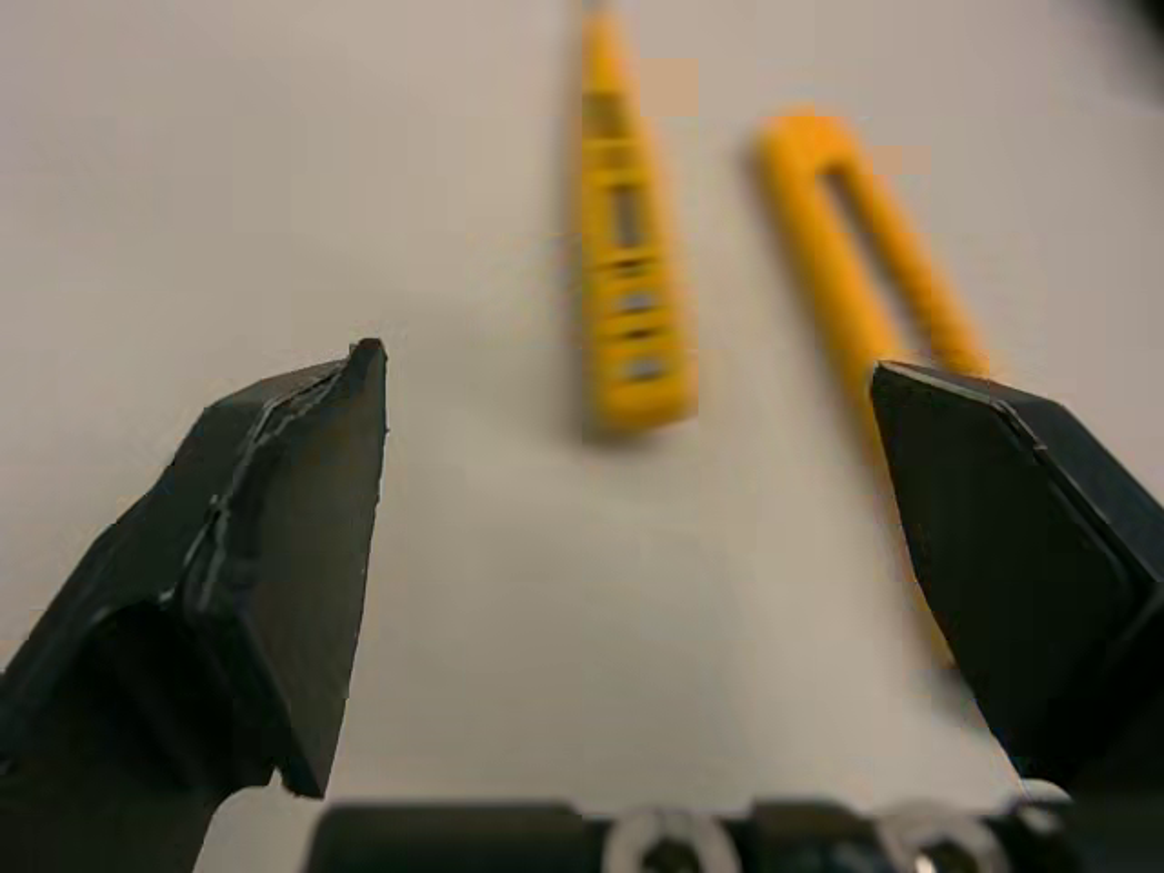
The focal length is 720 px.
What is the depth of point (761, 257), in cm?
15.5
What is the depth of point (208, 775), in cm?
6.1
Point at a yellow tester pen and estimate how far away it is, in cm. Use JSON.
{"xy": [632, 331], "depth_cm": 13.1}
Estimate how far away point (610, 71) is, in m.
0.16
